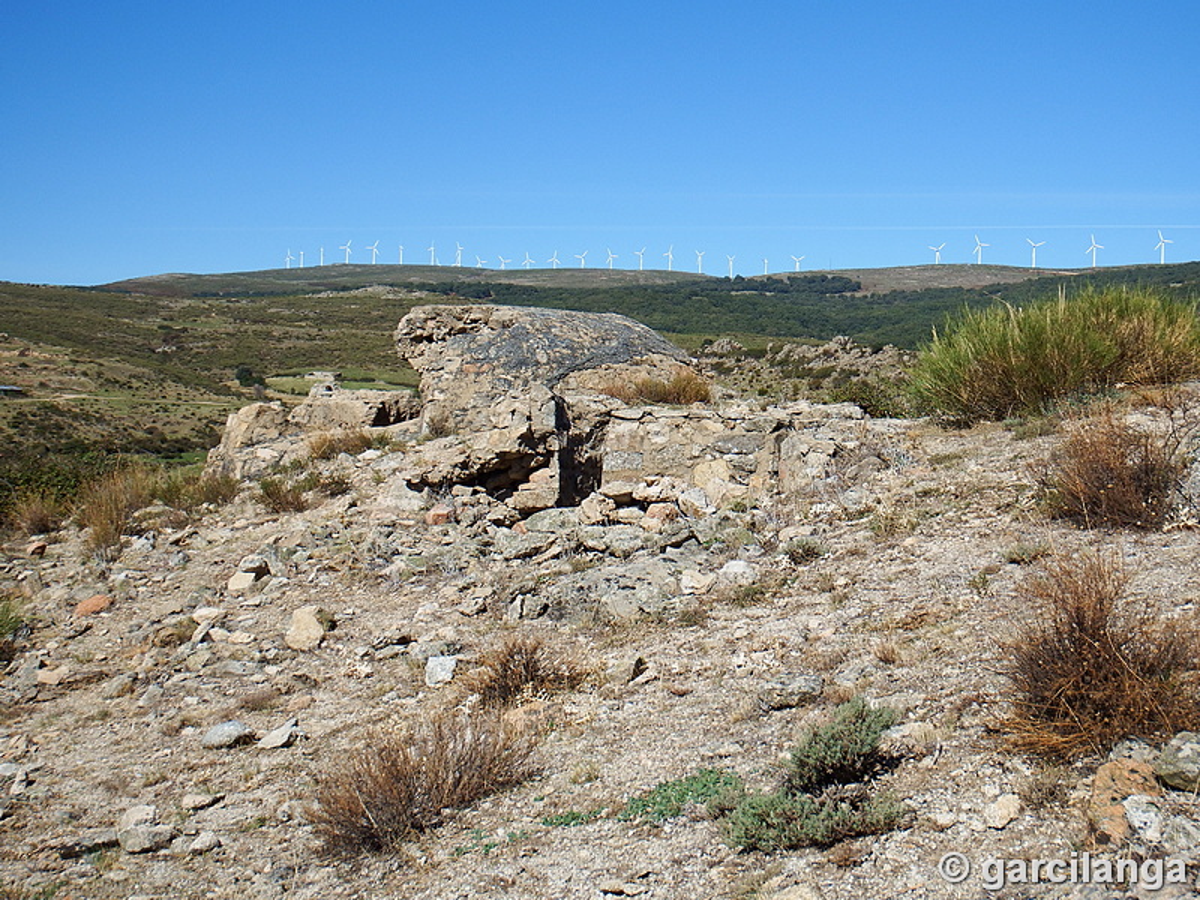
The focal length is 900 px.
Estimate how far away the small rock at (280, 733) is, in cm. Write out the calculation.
Opposite edges: (257, 747), (298, 723)
True size ≈ 23.0 cm
Size in pixels = √((298 − 257)² + (747 − 723)²) = 48 px
Depth = focal length × true size ÷ size in pixels = 900 × 23.0 ÷ 48 = 431.2 cm
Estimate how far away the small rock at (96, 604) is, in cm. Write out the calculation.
Opposite edges: (73, 613), (112, 597)
True size ≈ 31.0 cm
Size in pixels = √((112 − 73)² + (613 − 597)²) = 42 px
Depth = focal length × true size ÷ size in pixels = 900 × 31.0 ÷ 42 = 664.3 cm
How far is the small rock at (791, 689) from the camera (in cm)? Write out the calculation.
Opposite edges: (759, 695), (823, 687)
True size ≈ 27.9 cm
Size in pixels = √((823 − 759)² + (695 − 687)²) = 64 px
Depth = focal length × true size ÷ size in pixels = 900 × 27.9 ÷ 64 = 392.3 cm
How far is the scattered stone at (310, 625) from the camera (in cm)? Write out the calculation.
Opposite edges: (286, 628), (330, 628)
True size ≈ 27.6 cm
Size in pixels = 330 − 286 = 44 px
Depth = focal length × true size ÷ size in pixels = 900 × 27.6 ÷ 44 = 564.5 cm
